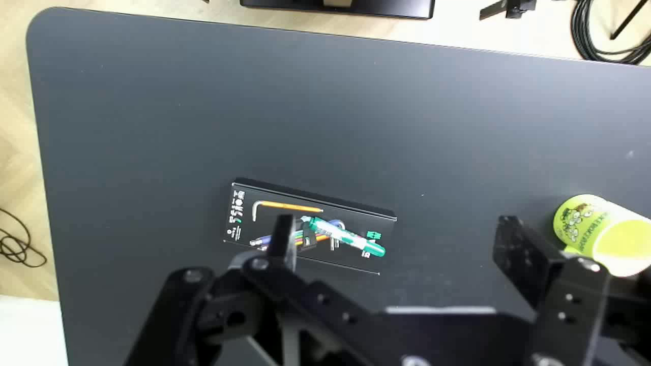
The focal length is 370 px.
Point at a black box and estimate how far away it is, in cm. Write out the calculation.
Position in the image: (261, 200)
Edges: (226, 208), (390, 244)
Apparent span = √((390 - 226)² + (244 - 208)²) = 168 px
True span ≈ 24.7 cm
Depth = focal length · true span / apparent span = 370 · 24.7 / 168 = 54.4 cm
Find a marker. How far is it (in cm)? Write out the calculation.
Position in the image: (322, 226)
Edges: (301, 218), (384, 254)
Apparent span = √((384 - 301)² + (254 - 218)²) = 90 px
True span ≈ 13.2 cm
Depth = focal length · true span / apparent span = 370 · 13.2 / 90 = 54.3 cm
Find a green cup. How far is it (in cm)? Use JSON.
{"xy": [604, 232], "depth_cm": 48.1}
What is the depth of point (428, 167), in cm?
55.7
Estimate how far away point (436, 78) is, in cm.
52.0
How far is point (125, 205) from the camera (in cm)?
57.8
